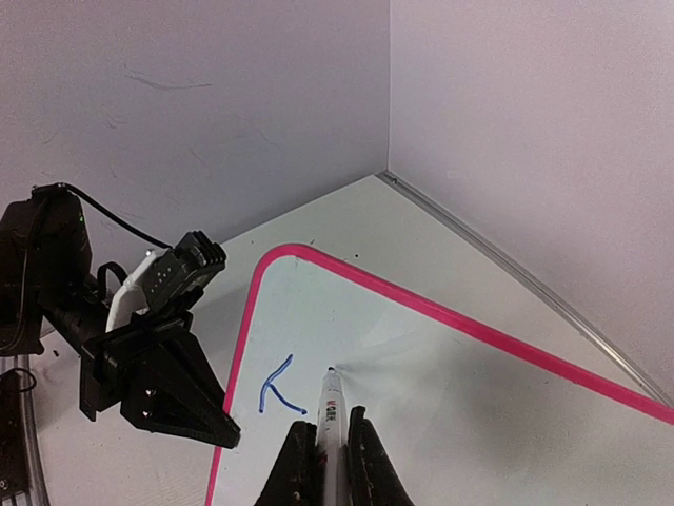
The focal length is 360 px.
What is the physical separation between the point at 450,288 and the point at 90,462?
53.3 cm

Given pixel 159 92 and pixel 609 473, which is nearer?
pixel 609 473

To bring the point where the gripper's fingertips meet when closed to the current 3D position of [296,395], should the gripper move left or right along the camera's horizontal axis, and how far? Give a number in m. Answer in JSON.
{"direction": "left", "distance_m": 0.020}

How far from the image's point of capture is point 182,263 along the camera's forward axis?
19.0 centimetres

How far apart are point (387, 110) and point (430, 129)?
102 mm

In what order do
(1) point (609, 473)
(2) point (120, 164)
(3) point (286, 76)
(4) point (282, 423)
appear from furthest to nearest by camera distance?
(3) point (286, 76), (2) point (120, 164), (4) point (282, 423), (1) point (609, 473)

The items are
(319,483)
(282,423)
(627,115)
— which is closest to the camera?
(319,483)

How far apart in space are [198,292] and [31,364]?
467mm

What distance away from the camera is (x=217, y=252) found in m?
0.206

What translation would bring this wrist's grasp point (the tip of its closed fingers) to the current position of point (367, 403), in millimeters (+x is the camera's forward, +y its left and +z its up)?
(75, -16, -23)

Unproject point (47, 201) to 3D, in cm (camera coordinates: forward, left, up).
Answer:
(20.1, 19.9, 3.6)

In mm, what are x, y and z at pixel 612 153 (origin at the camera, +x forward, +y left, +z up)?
(321, -328, 116)

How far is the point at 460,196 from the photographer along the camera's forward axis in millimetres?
584

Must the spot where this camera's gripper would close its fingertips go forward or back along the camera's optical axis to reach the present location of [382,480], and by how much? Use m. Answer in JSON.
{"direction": "back", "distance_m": 0.029}

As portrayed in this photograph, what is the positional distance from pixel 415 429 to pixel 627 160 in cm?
38.4

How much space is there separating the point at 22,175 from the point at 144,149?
0.587 feet

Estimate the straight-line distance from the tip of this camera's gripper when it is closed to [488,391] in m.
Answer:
0.082

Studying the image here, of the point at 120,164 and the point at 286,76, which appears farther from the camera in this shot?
the point at 286,76

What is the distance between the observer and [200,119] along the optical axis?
46.1cm

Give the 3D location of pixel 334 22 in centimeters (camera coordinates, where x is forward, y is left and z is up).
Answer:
(47.3, -0.7, 34.8)

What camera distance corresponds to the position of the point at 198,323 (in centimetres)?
47.2

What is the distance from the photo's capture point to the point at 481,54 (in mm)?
412

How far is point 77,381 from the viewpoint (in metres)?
0.406

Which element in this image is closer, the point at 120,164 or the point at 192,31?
the point at 192,31

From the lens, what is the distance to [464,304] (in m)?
0.471

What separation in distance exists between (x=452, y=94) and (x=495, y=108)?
0.262 feet

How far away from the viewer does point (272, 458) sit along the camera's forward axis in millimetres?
202
